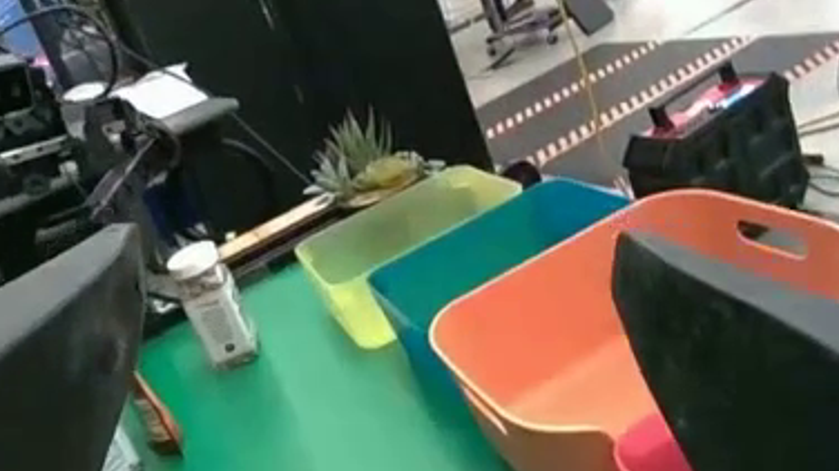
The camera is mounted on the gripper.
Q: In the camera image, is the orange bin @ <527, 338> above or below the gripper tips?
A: Below.
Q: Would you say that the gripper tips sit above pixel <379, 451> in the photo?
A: Yes.
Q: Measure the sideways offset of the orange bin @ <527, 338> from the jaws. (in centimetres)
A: Right 11.8 centimetres.
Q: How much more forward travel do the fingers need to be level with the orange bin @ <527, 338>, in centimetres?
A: 27.9 centimetres.
